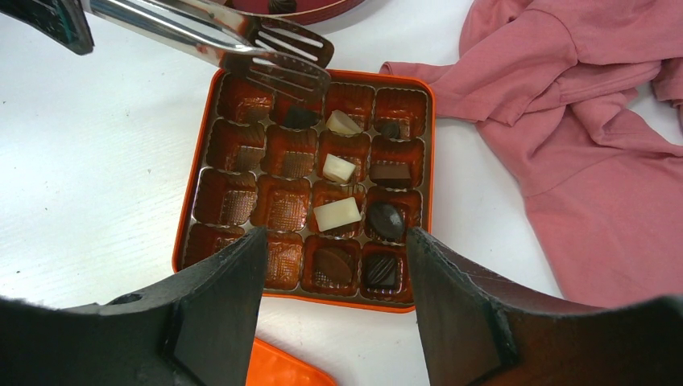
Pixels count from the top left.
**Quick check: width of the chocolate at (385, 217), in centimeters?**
2.4 centimeters.

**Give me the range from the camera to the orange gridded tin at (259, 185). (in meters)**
0.281 meters.

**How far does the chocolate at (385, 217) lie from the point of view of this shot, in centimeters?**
28.5 centimeters.

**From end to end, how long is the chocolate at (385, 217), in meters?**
0.035 meters.

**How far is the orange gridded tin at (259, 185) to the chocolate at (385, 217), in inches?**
4.1 inches.

